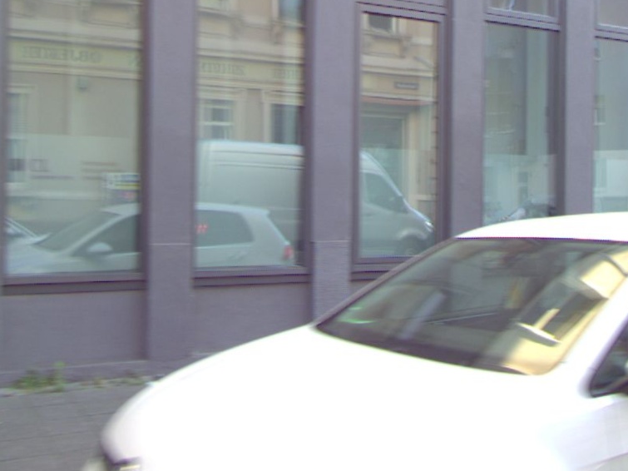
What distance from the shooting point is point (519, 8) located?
7.99 meters

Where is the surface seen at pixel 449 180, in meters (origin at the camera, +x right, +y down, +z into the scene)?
(1.26, -0.50, 7.61)

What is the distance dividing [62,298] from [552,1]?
18.2ft

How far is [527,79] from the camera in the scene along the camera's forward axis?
341 inches

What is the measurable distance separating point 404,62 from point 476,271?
5277 mm

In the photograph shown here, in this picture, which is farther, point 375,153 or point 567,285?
point 375,153

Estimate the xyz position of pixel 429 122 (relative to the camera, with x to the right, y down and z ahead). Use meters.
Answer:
(1.07, -1.01, 7.58)

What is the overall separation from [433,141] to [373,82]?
894 mm

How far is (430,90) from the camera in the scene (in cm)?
758

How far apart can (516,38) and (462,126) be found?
1751 mm

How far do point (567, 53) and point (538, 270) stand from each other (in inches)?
185

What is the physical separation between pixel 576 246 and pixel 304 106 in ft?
13.5

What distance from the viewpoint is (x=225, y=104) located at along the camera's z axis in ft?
23.7

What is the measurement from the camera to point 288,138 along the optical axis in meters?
7.26

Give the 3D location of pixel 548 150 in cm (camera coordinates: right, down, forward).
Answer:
(237, -84, 830)

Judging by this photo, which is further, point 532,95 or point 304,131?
point 532,95

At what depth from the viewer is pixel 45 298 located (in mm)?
5933

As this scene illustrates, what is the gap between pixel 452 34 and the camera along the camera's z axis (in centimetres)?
755

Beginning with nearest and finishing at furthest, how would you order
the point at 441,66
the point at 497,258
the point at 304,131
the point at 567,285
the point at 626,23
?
the point at 497,258, the point at 567,285, the point at 304,131, the point at 441,66, the point at 626,23

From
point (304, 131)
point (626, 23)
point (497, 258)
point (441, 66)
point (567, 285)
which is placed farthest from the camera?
point (626, 23)

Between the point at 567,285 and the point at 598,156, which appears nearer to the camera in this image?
the point at 567,285

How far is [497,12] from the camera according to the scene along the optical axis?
7.86 meters

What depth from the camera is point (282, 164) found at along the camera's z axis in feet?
23.5
